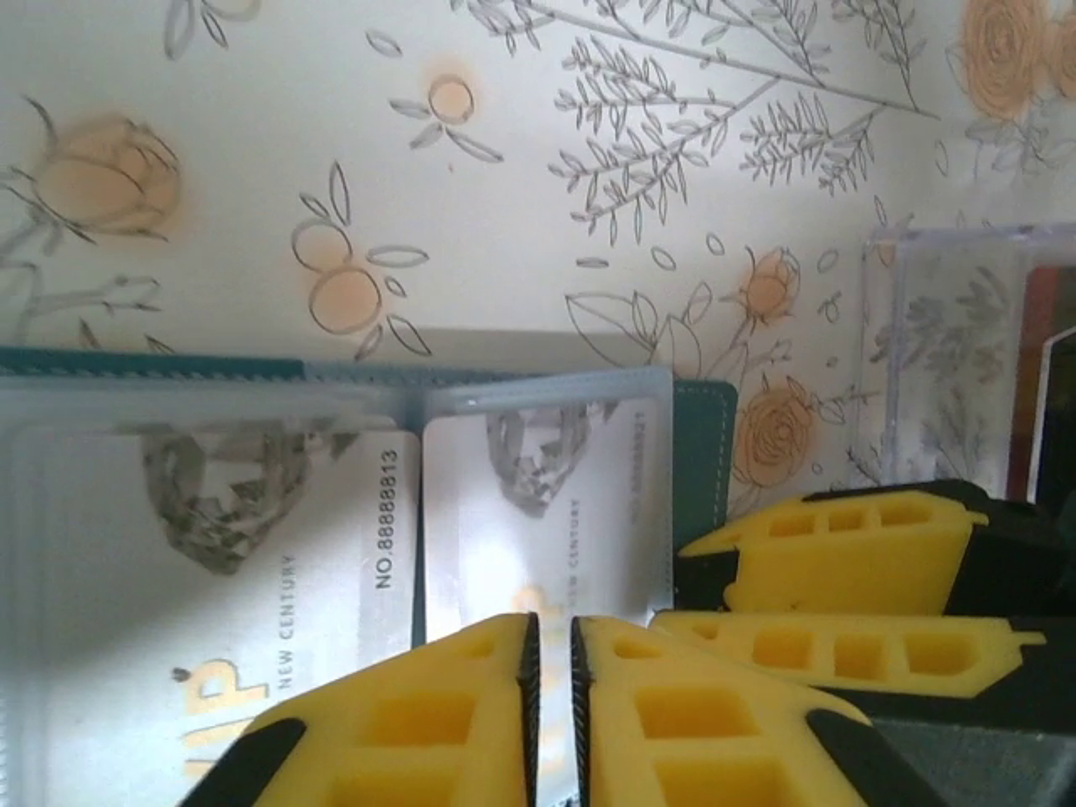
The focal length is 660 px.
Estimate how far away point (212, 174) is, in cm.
10.5
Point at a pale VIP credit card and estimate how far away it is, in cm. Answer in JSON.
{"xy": [229, 572], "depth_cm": 10.2}
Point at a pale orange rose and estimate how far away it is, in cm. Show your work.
Pixel: (775, 429)
Edges: (769, 486), (779, 389)
Size in pixels = √((779 − 769)² + (486 − 389)²) = 98 px
True size ≈ 2.6 cm
Distance = focal length × true size / size in pixels = 660 × 2.6 / 98 = 17.5 cm
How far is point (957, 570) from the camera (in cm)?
13.2
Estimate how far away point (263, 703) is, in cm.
10.6
